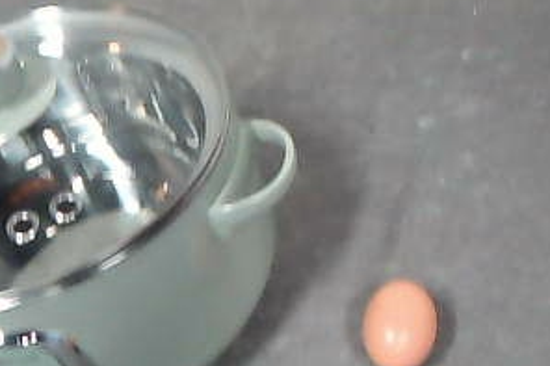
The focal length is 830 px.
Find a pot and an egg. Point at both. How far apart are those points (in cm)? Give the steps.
Pot: at (56, 249), depth ≈ 55.4 cm
Egg: at (402, 326), depth ≈ 46.6 cm
Gap across the image ≈ 22.3 cm
Depth gap = 55.4 - 46.6 = 8.8 cm
Straight-line distance = √(gap across the image² + depth gap²) = √(22.3² + 8.8²) = 24.0 cm
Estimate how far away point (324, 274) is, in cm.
54.4
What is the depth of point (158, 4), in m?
0.78
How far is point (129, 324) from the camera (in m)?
0.43
